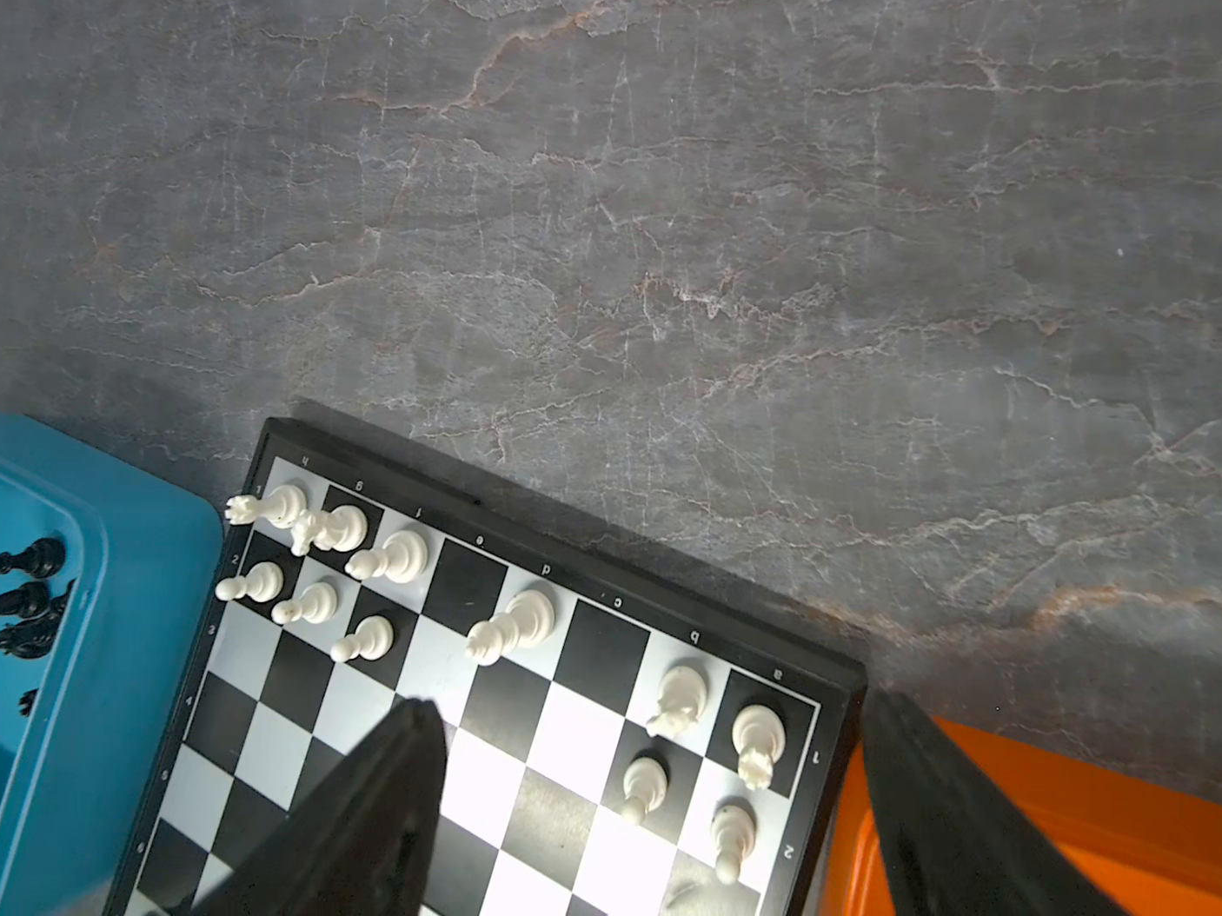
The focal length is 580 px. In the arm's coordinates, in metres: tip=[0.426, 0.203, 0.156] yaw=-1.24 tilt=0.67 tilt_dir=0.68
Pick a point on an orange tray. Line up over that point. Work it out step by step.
Orange tray: pixel (1170, 852)
Spot straight below the gripper: (738, 584)
Offset right in the picture ≈ 0.116 m
Offset up in the picture ≈ -0.054 m
Picture right, in the arm's axes = (cos(yaw), sin(yaw)) = (cos(-1.24), sin(-1.24)) = (0.325, -0.946)
Picture up, in the arm's axes = (-sin(yaw), cos(yaw)) = (0.946, 0.325)
Move = offset right * picture right + offset up * picture up = 0.116 * (0.325, -0.946) + (-0.054) * (0.946, 0.325) = (-0.013, -0.127) m
New position = tip + move = (0.426, 0.203) + (-0.013, -0.127) = (0.413, 0.076) m
Length of the move = sqrt((-0.013)^2 + (-0.127)^2) = 0.128 m
Already lined up (within 0.02 m)? 0.128 >= 0.02, so no
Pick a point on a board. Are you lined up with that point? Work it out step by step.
Board: pixel (544, 714)
Spot straight below the gripper: (738, 584)
Offset right in the picture ≈ -0.075 m
Offset up in the picture ≈ -0.045 m
Picture right, in the arm's axes = (cos(yaw), sin(yaw)) = (cos(-1.24), sin(-1.24)) = (0.325, -0.946)
Picture up, in the arm's axes = (-sin(yaw), cos(yaw)) = (0.946, 0.325)
Move = offset right * picture right + offset up * picture up = -0.075 * (0.325, -0.946) + (-0.045) * (0.946, 0.325) = (-0.067, 0.056) m
New position = tip + move = (0.426, 0.203) + (-0.067, 0.056) = (0.359, 0.259) m
Length of the move = sqrt((-0.067)^2 + 0.056^2) = 0.087 m
Lined up (within 0.02 m)? 0.087 >= 0.02, so no
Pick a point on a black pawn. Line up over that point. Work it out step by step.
Black pawn: pixel (40, 559)
Spot straight below the gripper: (738, 584)
Offset right in the picture ≈ -0.363 m
Offset up in the picture ≈ 0.002 m
Picture right, in the arm's axes = (cos(yaw), sin(yaw)) = (cos(-1.24), sin(-1.24)) = (0.325, -0.946)
Picture up, in the arm's axes = (-sin(yaw), cos(yaw)) = (0.946, 0.325)
Move = offset right * picture right + offset up * picture up = -0.363 * (0.325, -0.946) + 0.002 * (0.946, 0.325) = (-0.116, 0.344) m
New position = tip + move = (0.426, 0.203) + (-0.116, 0.344) = (0.310, 0.547) m
Length of the move = sqrt((-0.116)^2 + 0.344^2) = 0.363 m
Already lined up (within 0.02 m)? 0.363 >= 0.02, so no
